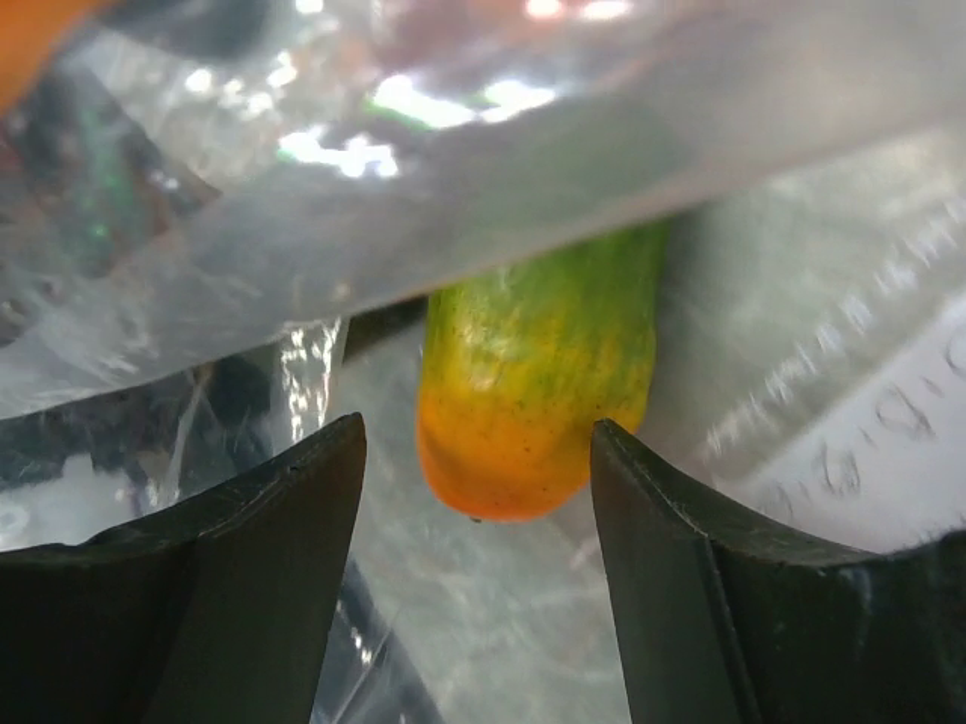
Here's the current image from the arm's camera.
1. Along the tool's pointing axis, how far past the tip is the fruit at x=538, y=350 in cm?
1.5
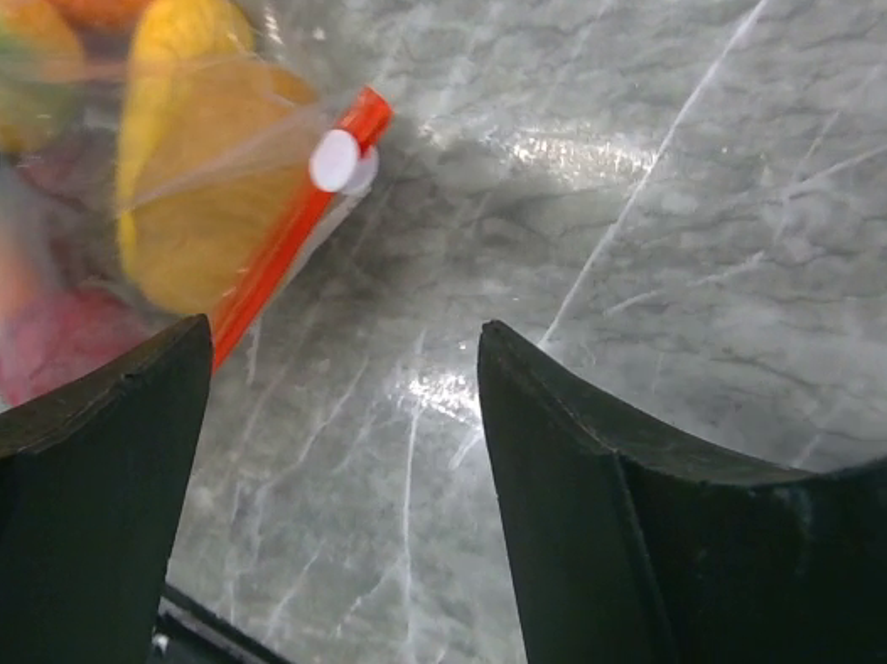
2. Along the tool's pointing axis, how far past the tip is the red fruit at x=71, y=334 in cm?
4.0
